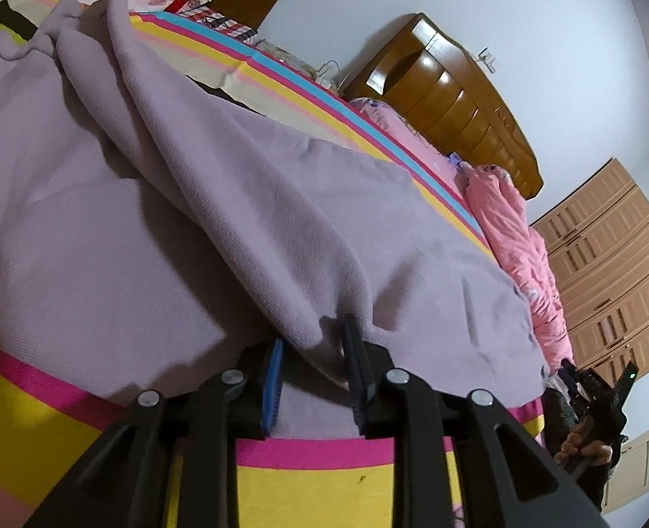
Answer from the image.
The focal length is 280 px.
From the viewpoint of this photo, the lilac pants at 180,211 is 12 cm away.
From the viewpoint of this photo, the spot at pixel 468,100 is 140 cm away.
From the viewpoint of this photo, the wooden headboard at 445,93 is 135 cm away.
From the viewpoint of this photo, the striped blanket at 317,479 is 12 cm away.
From the viewpoint of this photo, the spot at pixel 354,370 is 9 cm away.
From the viewpoint of this photo, the spot at pixel 381,190 is 26 cm away.
The straight-line distance between the wooden headboard at 445,93 and the lilac pants at 180,211 is 177 cm.
